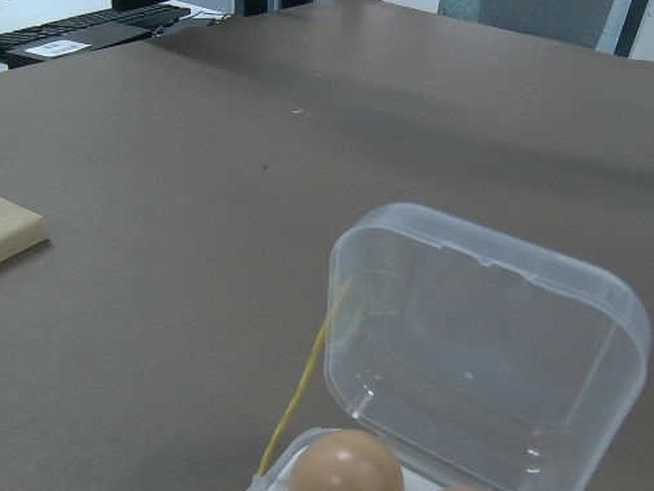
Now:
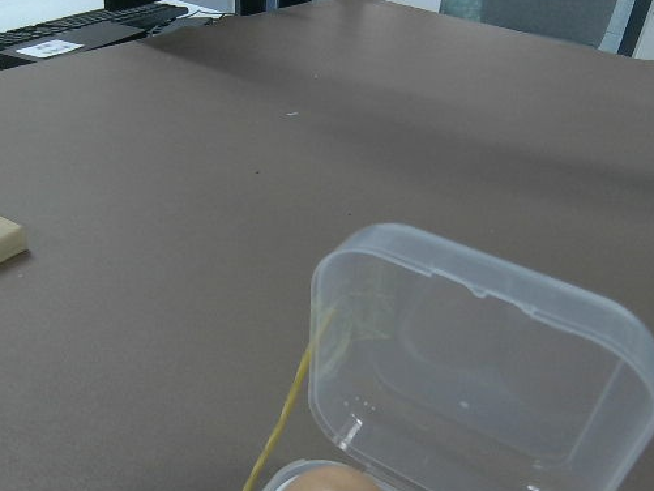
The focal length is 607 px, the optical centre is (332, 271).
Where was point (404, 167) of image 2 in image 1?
[406, 163]
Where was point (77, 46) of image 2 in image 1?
[84, 46]
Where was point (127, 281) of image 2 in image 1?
[143, 269]
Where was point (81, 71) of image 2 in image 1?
[90, 70]
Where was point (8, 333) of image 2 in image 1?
[32, 317]
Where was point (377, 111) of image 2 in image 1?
[380, 109]
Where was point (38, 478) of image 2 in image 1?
[67, 449]
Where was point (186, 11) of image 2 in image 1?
[188, 12]
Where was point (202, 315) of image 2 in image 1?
[217, 301]
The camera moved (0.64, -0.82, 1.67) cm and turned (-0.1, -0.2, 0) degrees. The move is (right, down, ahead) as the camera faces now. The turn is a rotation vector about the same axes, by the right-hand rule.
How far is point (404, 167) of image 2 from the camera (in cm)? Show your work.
Match in image 1: (406, 163)
Lens distortion: small
With the camera's turn undone = (406, 163) rotated by (0.1, 0.2, 0) degrees = (408, 162)
Parallax in y = 162 - 167 = -5 px, too small to triangulate
Depth ≈ 54.9 cm
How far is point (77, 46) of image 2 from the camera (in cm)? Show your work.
Match in image 1: (84, 46)
Lens distortion: small
With the camera's turn undone = (84, 46) rotated by (0.1, 0.2, 0) degrees = (86, 45)
Parallax in x = 86 - 77 = 9 px, too small to triangulate
Depth ≈ 85.4 cm
